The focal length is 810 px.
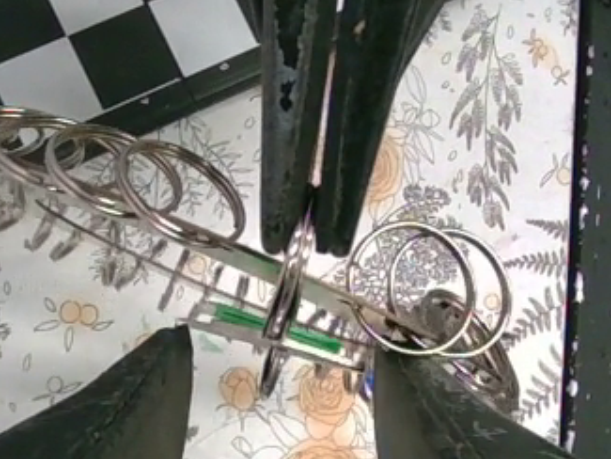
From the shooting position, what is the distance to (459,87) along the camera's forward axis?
0.395m

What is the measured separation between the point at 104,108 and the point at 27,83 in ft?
0.108

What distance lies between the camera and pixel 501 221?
15.40 inches

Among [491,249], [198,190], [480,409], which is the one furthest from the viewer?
[491,249]

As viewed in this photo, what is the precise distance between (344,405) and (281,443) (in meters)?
0.033

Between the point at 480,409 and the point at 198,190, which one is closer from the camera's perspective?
the point at 480,409

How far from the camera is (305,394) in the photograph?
363 mm

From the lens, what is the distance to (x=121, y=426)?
0.317ft

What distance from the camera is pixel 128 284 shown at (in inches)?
13.93

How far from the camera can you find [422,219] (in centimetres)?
38.3

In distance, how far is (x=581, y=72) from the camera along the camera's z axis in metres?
0.411

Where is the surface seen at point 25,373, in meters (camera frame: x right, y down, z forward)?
(-0.120, 0.061, 0.340)

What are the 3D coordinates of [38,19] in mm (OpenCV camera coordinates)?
(-112, -88, 339)

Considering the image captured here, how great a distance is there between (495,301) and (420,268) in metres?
0.040

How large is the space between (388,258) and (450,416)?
0.909ft

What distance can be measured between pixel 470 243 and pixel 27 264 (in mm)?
204

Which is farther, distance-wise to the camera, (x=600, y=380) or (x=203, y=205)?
(x=600, y=380)

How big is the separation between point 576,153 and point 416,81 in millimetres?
89

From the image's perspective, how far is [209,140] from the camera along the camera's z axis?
367 millimetres

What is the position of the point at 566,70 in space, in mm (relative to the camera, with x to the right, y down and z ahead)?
(130, -79, 408)

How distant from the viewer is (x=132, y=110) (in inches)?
13.50

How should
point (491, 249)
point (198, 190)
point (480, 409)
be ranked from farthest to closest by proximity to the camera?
point (491, 249) → point (198, 190) → point (480, 409)
